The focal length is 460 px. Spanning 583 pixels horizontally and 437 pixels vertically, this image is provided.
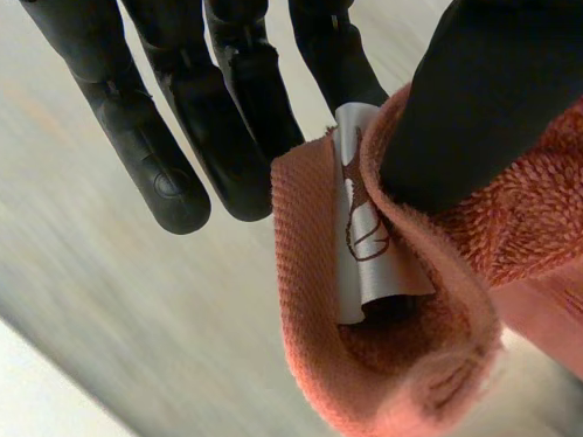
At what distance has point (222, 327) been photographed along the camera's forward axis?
58.3 centimetres

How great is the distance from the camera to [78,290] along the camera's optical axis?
58.5cm

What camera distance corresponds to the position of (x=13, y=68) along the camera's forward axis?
1.917 feet

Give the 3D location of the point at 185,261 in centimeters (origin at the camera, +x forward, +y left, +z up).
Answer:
(58.3, 13.4, -5.4)

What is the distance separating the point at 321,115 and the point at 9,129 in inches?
15.49

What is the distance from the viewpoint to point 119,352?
585mm

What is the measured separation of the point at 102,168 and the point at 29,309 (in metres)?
0.20

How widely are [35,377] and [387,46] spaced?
0.60m

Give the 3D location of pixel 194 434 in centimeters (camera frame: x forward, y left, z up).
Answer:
(58.5, 12.4, -27.7)

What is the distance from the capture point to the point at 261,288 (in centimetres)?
58.2

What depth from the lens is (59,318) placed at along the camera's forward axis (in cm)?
58.5

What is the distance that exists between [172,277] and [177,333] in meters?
0.07

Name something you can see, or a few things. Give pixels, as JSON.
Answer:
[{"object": "white label", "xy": [367, 234]}]

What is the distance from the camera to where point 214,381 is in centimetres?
58.4

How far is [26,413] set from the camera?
1.850 ft
